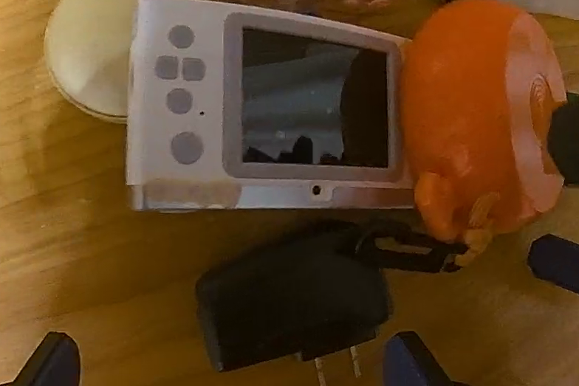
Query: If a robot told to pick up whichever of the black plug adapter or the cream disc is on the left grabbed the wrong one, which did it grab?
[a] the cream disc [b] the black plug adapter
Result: [b]
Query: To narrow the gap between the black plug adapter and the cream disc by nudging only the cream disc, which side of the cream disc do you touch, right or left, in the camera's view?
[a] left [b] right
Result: [a]
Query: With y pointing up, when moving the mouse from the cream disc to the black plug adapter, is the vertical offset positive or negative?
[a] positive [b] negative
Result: [b]
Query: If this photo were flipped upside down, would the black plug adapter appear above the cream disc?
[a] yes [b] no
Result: [a]
